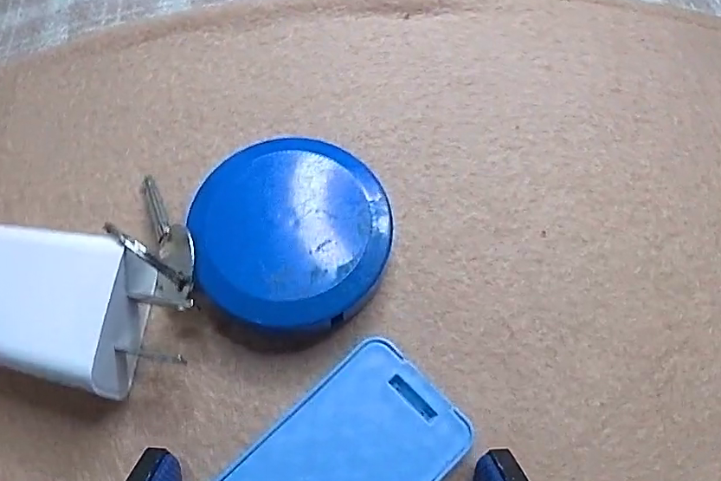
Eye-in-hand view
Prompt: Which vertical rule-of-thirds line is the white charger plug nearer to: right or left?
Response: left

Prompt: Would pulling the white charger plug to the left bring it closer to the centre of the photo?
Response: no

